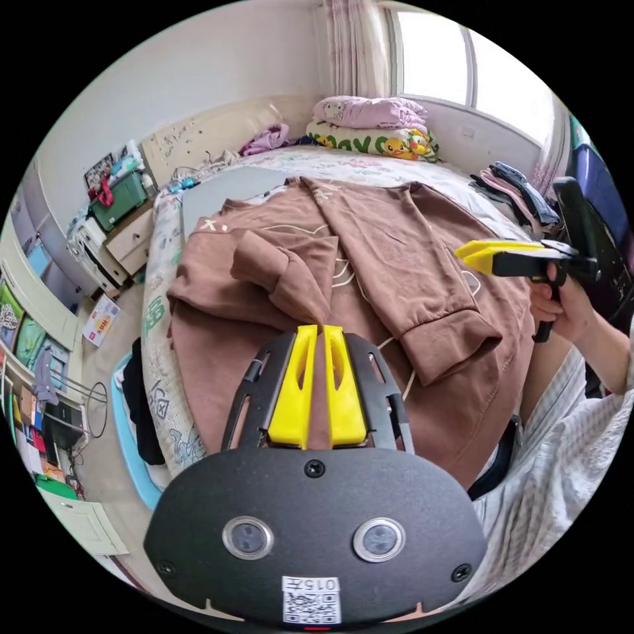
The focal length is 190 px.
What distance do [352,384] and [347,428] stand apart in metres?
0.02

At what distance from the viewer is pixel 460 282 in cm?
24.1

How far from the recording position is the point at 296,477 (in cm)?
4.3

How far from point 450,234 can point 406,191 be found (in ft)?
0.56

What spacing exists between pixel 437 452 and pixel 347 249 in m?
0.31

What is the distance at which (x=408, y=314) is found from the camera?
0.733 ft

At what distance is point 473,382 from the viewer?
0.17 meters

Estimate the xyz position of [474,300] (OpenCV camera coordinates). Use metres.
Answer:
(0.225, -0.033, 0.211)

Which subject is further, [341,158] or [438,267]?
[341,158]

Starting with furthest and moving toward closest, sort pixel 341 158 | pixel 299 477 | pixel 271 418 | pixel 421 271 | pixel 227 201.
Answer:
pixel 341 158 → pixel 227 201 → pixel 421 271 → pixel 271 418 → pixel 299 477

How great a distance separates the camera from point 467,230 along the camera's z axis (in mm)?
325

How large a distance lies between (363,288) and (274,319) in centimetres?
12.9

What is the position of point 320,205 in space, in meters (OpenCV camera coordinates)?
(0.003, -0.282, 0.394)

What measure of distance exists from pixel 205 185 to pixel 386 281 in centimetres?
124.3

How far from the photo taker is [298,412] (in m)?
0.07

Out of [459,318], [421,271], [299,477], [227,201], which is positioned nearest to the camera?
[299,477]

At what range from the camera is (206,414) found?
0.569ft

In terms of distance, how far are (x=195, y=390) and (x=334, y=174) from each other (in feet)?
2.69

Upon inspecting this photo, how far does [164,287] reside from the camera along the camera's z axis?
0.34m

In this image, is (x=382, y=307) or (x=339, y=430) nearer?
(x=339, y=430)

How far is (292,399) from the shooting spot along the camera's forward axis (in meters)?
0.07

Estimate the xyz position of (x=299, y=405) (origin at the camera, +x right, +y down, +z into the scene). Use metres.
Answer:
(-0.008, 0.034, 0.072)
